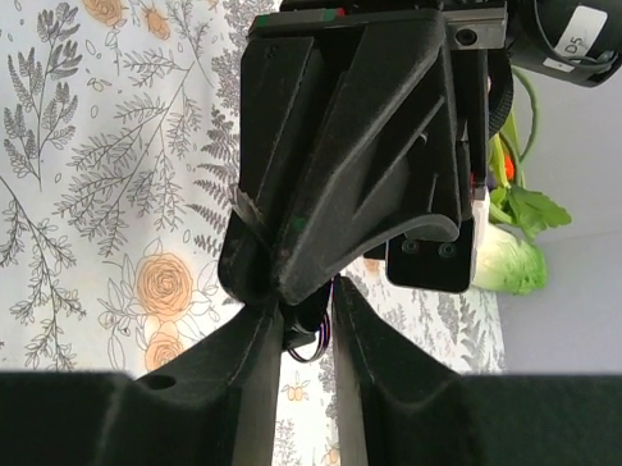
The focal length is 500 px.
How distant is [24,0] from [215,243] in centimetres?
17.3

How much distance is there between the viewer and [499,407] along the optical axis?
0.03 metres

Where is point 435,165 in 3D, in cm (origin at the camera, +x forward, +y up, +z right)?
(17.3, 2.3, 4.3)

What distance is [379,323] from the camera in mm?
104

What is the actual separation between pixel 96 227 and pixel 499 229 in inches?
17.94

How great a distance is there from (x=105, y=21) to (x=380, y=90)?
0.791 feet

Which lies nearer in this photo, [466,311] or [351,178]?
[351,178]

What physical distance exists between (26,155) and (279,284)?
0.652ft

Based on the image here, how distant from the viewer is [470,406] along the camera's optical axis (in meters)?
0.04

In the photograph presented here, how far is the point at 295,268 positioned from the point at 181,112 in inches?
9.96

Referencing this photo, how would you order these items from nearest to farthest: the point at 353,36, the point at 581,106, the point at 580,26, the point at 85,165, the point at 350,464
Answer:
the point at 350,464 < the point at 353,36 < the point at 580,26 < the point at 85,165 < the point at 581,106

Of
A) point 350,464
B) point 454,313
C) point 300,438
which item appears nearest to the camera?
point 350,464

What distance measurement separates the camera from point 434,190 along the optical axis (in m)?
0.18

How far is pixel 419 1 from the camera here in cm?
14.2

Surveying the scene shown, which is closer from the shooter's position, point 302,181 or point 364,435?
point 364,435

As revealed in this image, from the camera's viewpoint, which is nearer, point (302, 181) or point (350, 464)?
point (350, 464)

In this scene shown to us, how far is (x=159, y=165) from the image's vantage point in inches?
12.15

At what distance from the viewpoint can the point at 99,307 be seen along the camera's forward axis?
25.9 cm

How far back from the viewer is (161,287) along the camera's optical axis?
0.29m

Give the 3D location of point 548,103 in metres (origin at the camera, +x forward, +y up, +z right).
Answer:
(0.773, 0.202, 0.369)

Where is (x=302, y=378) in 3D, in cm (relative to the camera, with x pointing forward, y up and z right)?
(37.4, -10.7, -0.6)

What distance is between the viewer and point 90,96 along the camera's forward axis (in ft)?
0.92

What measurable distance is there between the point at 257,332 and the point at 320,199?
3.3 cm
